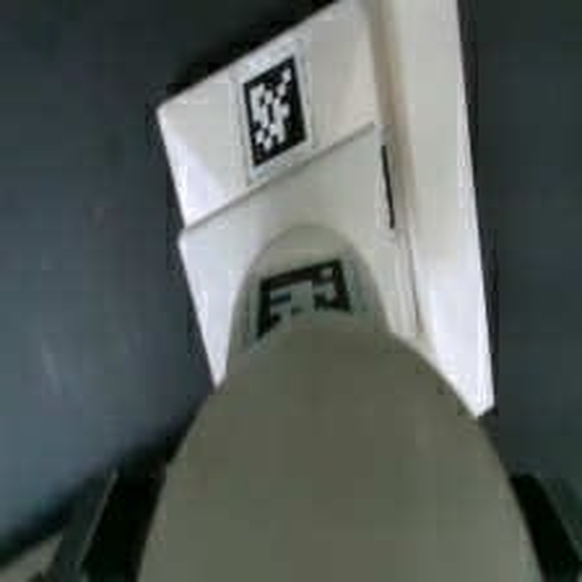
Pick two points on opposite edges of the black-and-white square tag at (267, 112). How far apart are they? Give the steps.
True size ≈ 2.4 cm
Edges: (239, 116), (306, 107)
Size in pixels = √((306 - 239)² + (116 - 107)²) = 68 px
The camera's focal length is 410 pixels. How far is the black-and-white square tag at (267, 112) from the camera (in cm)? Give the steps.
Depth = focal length · true size / size in pixels = 410 · 2.4 / 68 = 14.5 cm
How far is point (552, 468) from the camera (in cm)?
21.2
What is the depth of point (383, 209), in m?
0.111
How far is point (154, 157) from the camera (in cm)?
16.7
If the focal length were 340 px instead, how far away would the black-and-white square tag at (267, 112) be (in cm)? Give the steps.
Depth = focal length · true size / size in pixels = 340 · 2.4 / 68 = 12.0 cm
